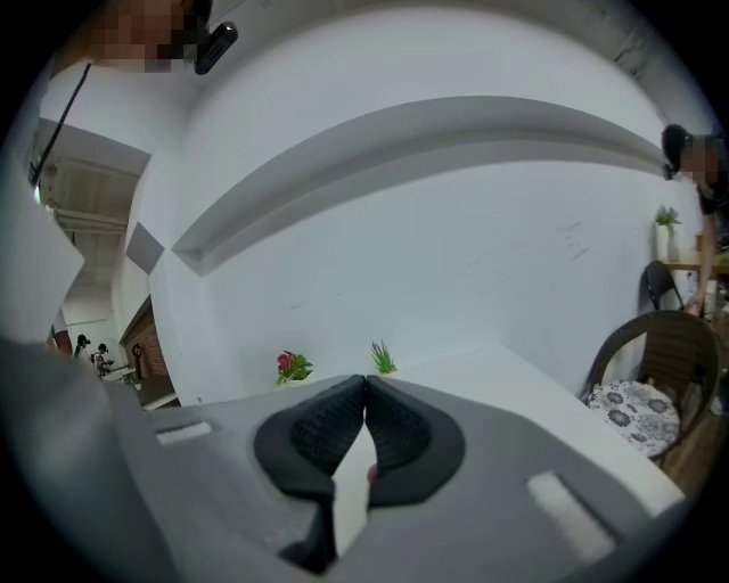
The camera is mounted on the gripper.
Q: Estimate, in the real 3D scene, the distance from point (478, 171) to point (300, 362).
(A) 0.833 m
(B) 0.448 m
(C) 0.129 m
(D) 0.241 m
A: (A)
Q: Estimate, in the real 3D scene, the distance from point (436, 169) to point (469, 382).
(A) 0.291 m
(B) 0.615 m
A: (B)
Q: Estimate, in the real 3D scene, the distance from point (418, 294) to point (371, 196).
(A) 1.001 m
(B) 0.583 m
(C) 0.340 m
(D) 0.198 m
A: (C)
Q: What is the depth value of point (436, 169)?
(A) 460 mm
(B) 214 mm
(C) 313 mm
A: (A)
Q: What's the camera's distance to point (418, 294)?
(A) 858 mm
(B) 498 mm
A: (B)
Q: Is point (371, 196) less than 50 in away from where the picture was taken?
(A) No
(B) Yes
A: (B)
